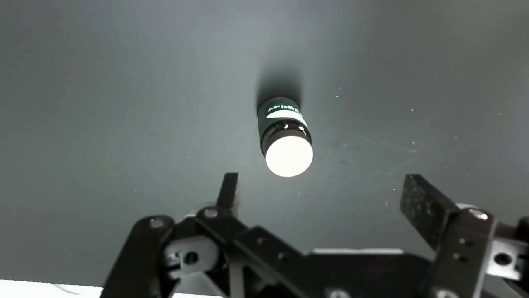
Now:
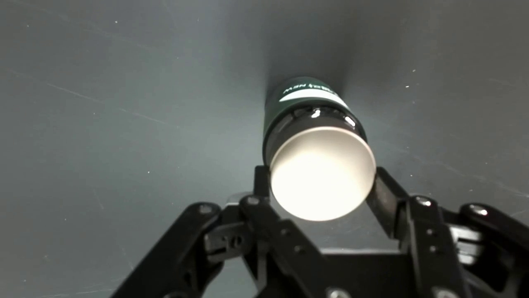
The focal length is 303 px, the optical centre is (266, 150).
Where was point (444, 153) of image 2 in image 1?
[362, 130]
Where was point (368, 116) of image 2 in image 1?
[316, 113]
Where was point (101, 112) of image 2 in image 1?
[156, 122]
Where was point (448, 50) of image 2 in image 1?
[357, 74]
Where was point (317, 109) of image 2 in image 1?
[286, 124]
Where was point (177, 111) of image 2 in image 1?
[204, 118]
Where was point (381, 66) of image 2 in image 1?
[321, 85]
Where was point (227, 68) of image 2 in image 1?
[233, 92]
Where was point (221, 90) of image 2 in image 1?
[229, 105]
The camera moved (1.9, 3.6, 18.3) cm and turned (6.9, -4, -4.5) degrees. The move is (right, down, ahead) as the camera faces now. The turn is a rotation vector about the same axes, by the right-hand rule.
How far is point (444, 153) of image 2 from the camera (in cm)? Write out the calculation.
Same point in image 1: (362, 130)
Lens distortion: small
With the camera's turn undone = (362, 130) rotated by (-6.9, 4, 4.5) degrees = (386, 175)
Shift in x = 386 - 444 = -58 px
Pixels from centre = 386 - 266 = 120 px
Depth = (focal length · move right - pixels from centre · move ahead) / shift = (303 · 1.9 - 120 · 18.3) / (-58) = (575.7 - 2196) / (-58) = -1620.3 / (-58) = 27.9 cm
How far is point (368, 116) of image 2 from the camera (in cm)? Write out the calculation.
Same point in image 1: (316, 113)
Lens distortion: small
With the camera's turn undone = (316, 113) rotated by (-6.9, 4, 4.5) degrees = (339, 154)
Shift in y = 154 - 116 = 38 px
Pixels from centre = 154 - 150 = 4 px
Depth = (focal length · move down - pixels from centre · move ahead) / shift = (303 · 3.6 - 4 · 18.3) / 38 = (1090.8 - 73.2) / 38 = 1017.6 / 38 = 26.8 cm
